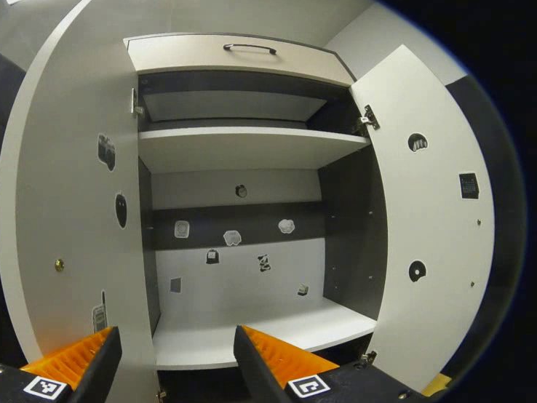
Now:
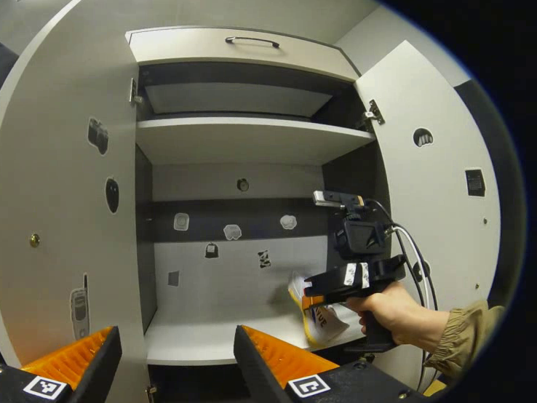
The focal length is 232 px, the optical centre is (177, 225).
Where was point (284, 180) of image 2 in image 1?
[281, 185]
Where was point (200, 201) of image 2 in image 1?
[200, 208]
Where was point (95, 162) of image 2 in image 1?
[105, 178]
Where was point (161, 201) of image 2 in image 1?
[161, 210]
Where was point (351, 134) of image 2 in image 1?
[346, 140]
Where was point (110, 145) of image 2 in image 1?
[117, 160]
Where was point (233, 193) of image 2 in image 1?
[232, 200]
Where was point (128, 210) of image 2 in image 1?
[135, 223]
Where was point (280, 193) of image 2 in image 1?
[277, 198]
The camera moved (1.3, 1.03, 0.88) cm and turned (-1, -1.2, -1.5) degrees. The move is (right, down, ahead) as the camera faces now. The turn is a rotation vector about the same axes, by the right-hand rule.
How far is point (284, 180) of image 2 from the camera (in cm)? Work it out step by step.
Match in image 1: (281, 185)
Lens distortion: too large to triangulate
Estimated depth ≈ 56.4 cm
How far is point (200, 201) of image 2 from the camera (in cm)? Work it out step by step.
Match in image 1: (200, 208)
Lens distortion: small
Without the rotation = (200, 208) rotated by (1, 1.2, 1.5) degrees = (205, 205)
Disparity in x = 205 − 200 = 5 px, too small to triangulate
Estimated depth ≈ 58.4 cm
